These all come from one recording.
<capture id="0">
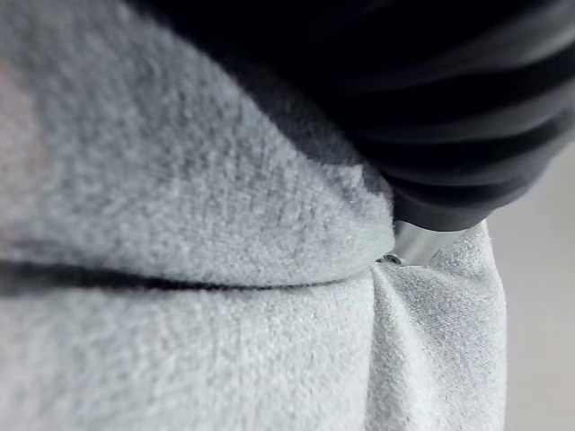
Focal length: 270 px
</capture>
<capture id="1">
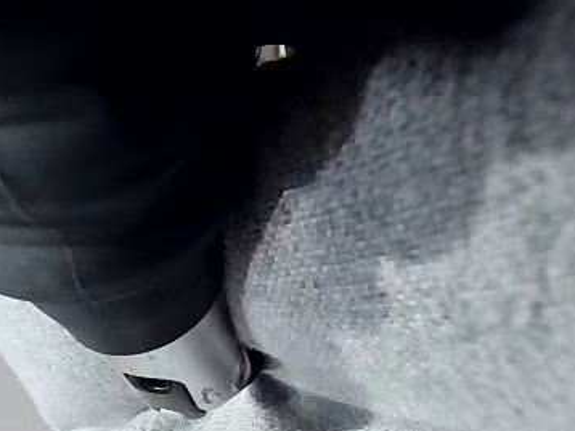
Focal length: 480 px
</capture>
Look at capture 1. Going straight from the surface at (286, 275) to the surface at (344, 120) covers 2.2 cm.
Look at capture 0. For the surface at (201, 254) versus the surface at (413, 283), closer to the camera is the surface at (201, 254).
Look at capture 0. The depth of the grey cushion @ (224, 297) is 5.5 cm.
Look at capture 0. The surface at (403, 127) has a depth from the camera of 5.5 cm.
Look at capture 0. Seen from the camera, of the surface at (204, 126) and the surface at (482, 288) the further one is the surface at (482, 288).
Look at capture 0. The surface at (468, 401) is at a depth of 8.5 cm.
